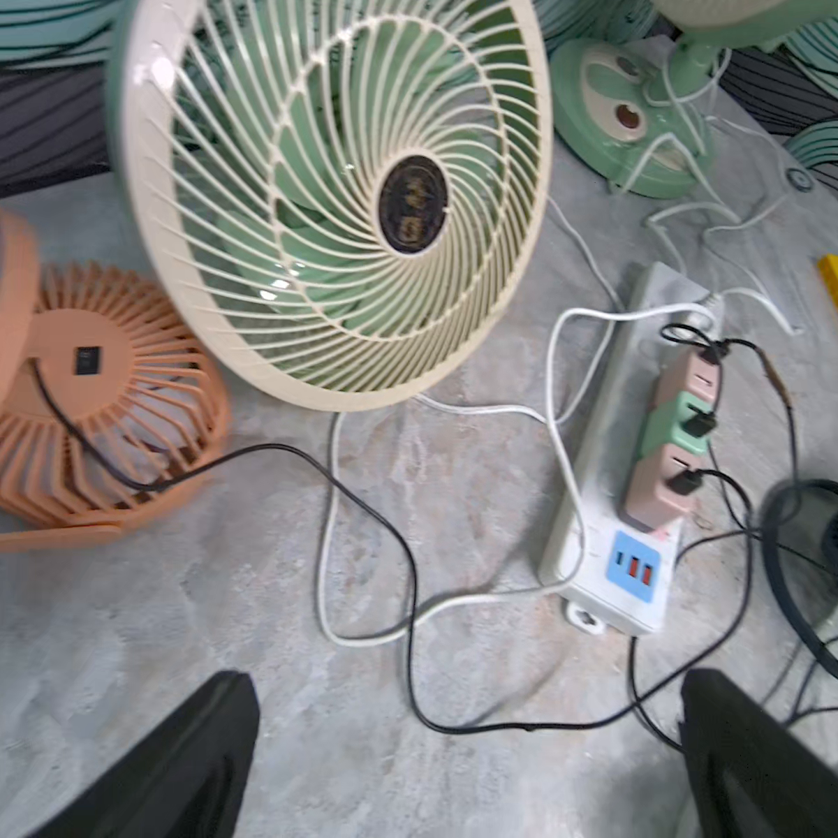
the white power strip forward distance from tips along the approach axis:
14.7 cm
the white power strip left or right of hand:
Right
